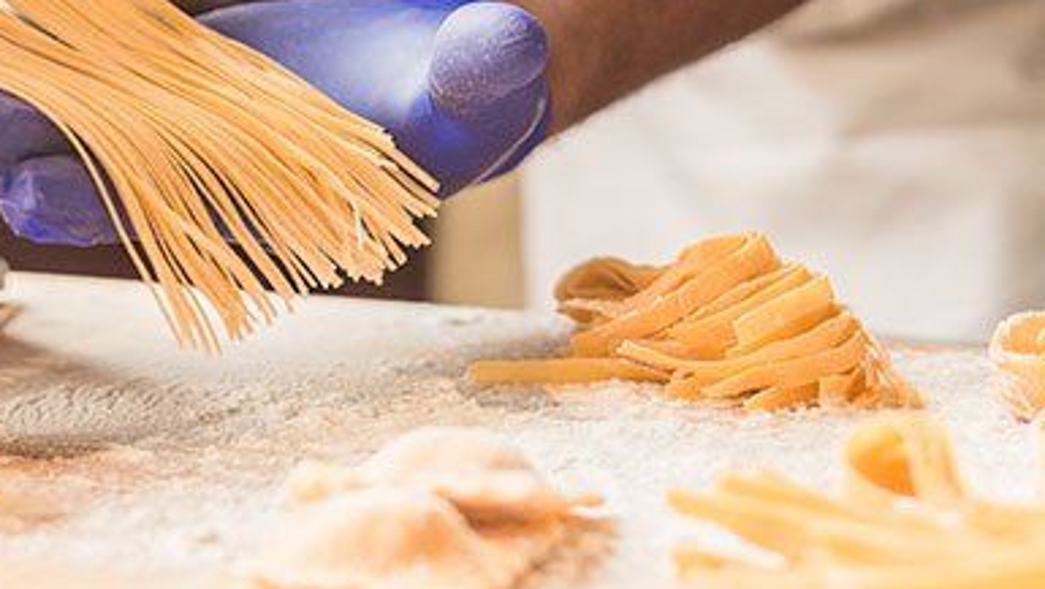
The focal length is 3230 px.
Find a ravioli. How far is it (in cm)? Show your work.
Position in the image: (449, 476)
Edges: (297, 468), (601, 498)
Apparent size = √((601 − 297)² + (498 − 468)²) = 305 px
Actual size ≈ 7.5 cm
Distance = focal length × actual size ÷ apparent size = 3230 × 7.5 ÷ 305 = 79.4 cm
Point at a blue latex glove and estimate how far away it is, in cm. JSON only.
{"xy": [324, 42], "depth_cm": 102.8}
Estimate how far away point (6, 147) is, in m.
0.94
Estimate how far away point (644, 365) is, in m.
0.95
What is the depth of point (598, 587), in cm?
75.8
